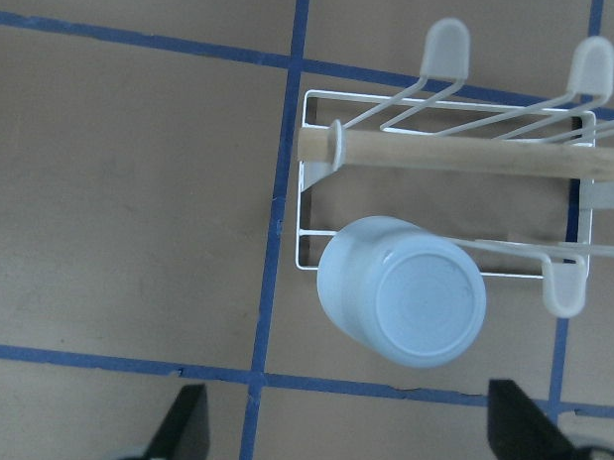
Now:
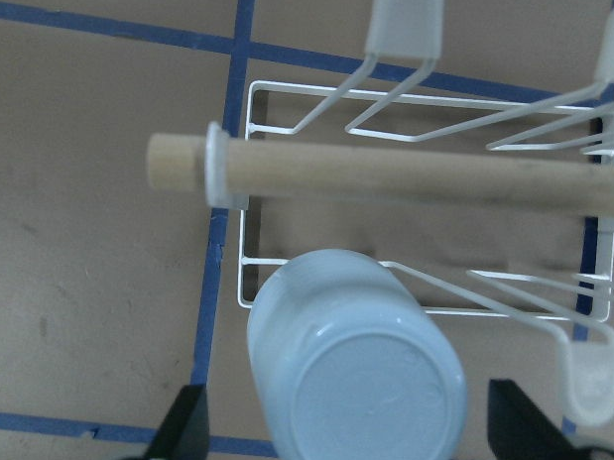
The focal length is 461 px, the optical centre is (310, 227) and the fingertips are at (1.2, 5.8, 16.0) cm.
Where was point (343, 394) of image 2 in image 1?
[408, 293]
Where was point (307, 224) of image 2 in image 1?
[349, 204]
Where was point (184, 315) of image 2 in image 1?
[251, 277]
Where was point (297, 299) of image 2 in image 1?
[369, 240]
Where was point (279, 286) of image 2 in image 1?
[347, 238]
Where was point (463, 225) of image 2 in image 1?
[473, 204]
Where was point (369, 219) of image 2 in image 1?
[397, 200]
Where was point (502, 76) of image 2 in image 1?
[501, 85]
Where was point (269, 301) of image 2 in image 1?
[342, 247]
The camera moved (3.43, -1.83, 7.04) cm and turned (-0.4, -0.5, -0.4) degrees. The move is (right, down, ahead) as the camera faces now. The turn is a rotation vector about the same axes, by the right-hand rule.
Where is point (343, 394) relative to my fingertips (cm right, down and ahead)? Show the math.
Same point in image 1: (408, 293)
Lens distortion: small
Without the rotation = (408, 293) rotated by (0.4, 0.5, 0.4) degrees = (412, 291)
Disparity in y = 291 − 394 = -103 px
Pixels from centre = 291 − 227 = 64 px
Depth = (focal length × move down − pixels from centre × move ahead) ÷ disparity = (461 × (-1.83) − 64 × 7.04) ÷ (-103) = (-843.63 − 450.56) ÷ (-103) = -1294.19 ÷ (-103) = 12.6 cm
Right of the camera = (x − centre x) × depth ÷ focal length = (343 − 310) × 12.6 ÷ 461 = 0.9 cm
Down from the camera = (y − centre y) × depth ÷ focal length = (394 − 227) × 12.6 ÷ 461 = 4.6 cm
Offset = (right, down, depth) − fingertips = (0.9, 4.6, 12.6) − (1.2, 5.8, 16.0) = (-0.3, -1.2, -3.4) cm
Between the fingers? maybe
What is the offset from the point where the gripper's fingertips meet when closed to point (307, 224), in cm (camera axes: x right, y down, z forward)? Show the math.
Same point in image 1: (349, 204)
Lens distortion: small
Without the rotation = (349, 204) rotated by (0.4, 0.5, 0.4) degrees = (353, 201)
Disparity in x = 353 − 307 = 46 px
Pixels from centre = 353 − 310 = 43 px
Depth = (focal length × move right − pixels from centre × move ahead) ÷ disparity = (461 × 3.43 − 43 × 7.04) ÷ 46 = (1581.23 − 302.72) ÷ 46 = 1278.51 ÷ 46 = 27.8 cm
Right of the camera = (x − centre x) × depth ÷ focal length = (307 − 310) × 27.8 ÷ 461 = -0.2 cm
Down from the camera = (y − centre y) × depth ÷ focal length = (224 − 227) × 27.8 ÷ 461 = -0.2 cm
Offset = (right, down, depth) − fingertips = (-0.2, -0.2, 27.8) − (1.2, 5.8, 16.0) = (-1.4, -6.0, 11.8) cm
Between the fingers? no
